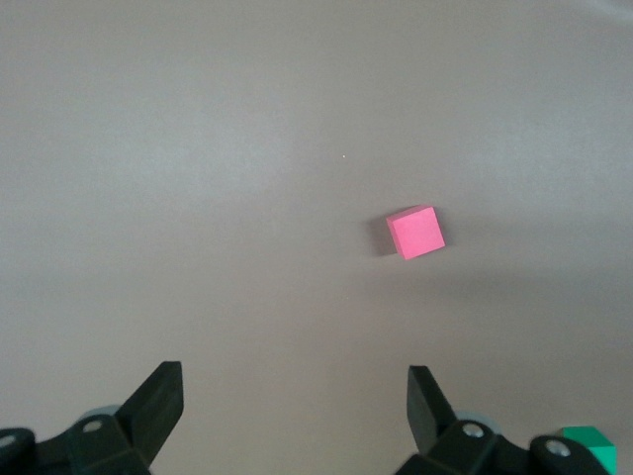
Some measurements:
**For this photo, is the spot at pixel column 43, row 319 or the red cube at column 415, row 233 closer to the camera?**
Should be the red cube at column 415, row 233.

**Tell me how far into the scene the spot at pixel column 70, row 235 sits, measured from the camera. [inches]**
I'd estimate 24.1 inches.

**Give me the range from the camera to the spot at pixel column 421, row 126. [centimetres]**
That's 57.0 centimetres.

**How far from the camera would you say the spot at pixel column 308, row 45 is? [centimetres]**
Somewhere near 55.9 centimetres.

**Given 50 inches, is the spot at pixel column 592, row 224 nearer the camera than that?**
yes

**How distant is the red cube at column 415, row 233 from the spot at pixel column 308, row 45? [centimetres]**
31.6 centimetres or so.

